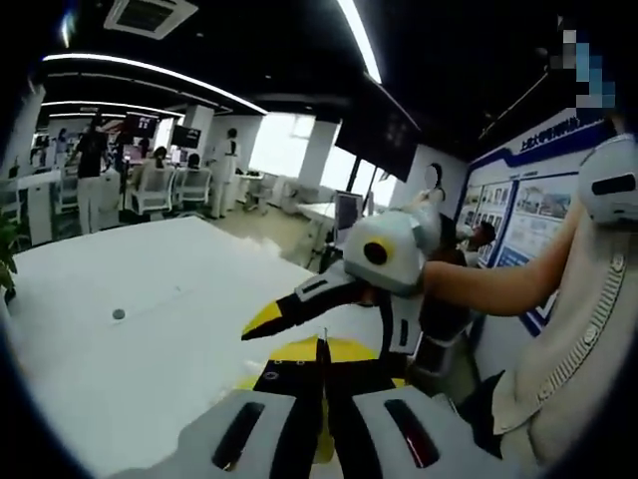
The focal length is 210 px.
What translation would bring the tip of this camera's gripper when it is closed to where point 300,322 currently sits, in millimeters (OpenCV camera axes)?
(-20, 34, 78)

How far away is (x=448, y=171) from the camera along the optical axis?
3.979 meters

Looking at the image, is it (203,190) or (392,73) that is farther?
(203,190)

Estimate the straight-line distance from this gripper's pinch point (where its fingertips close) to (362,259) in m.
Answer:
0.077

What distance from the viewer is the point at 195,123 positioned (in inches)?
188.90

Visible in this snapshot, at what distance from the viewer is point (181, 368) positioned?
0.288 meters

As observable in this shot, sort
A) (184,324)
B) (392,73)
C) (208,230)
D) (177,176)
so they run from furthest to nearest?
(177,176) > (392,73) > (208,230) > (184,324)

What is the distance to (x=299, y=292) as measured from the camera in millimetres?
205

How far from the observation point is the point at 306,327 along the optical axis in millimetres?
546

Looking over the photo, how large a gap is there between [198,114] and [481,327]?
784.1 cm

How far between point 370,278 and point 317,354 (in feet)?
0.389

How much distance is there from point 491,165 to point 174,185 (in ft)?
16.013

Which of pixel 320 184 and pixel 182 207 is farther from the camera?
pixel 320 184

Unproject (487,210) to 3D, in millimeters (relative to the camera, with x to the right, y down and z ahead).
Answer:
(2376, -427, 2346)

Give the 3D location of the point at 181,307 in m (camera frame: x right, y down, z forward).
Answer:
(-0.373, 0.180, 0.446)

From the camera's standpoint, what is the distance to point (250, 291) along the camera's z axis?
0.630 metres

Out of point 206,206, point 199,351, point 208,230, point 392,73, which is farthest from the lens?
point 206,206

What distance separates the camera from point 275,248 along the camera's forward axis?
2.999 m

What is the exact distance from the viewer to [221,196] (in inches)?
133.28

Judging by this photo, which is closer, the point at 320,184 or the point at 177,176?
the point at 177,176

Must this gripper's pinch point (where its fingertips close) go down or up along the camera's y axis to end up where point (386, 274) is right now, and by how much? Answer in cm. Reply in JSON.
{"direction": "up", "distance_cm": 2.0}

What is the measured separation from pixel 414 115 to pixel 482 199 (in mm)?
1912

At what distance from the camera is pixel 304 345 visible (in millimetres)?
96

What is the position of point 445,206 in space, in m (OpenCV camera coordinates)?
(2.702, -0.744, 4.092)

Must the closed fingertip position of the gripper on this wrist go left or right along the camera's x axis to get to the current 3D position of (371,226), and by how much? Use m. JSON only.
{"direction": "right", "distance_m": 0.043}

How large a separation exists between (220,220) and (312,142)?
303.9cm

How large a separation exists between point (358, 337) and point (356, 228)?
0.482 metres
